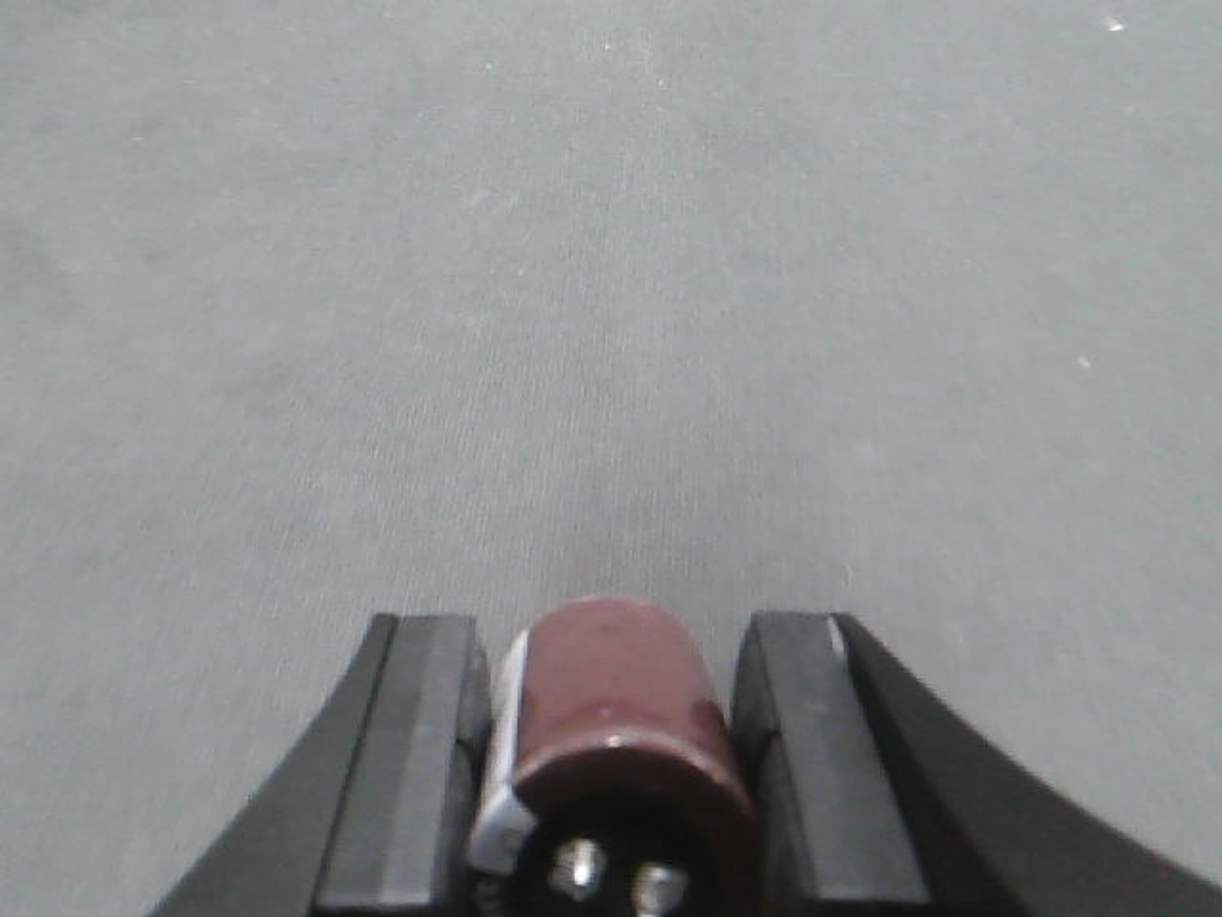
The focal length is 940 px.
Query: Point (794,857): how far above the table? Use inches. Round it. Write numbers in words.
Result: Eight inches.
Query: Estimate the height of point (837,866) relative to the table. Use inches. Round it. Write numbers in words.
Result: Eight inches.
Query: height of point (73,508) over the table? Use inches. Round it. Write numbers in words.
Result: Zero inches.
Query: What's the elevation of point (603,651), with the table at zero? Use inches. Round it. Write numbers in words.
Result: Seven inches.
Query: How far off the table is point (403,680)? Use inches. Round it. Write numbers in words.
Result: Eight inches.
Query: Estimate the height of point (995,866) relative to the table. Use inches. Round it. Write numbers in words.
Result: Nine inches.
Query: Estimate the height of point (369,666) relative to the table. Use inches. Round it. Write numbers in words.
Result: Eight inches.
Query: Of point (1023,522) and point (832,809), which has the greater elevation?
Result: Point (832,809).
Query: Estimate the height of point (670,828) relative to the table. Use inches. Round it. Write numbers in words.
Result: Eight inches.
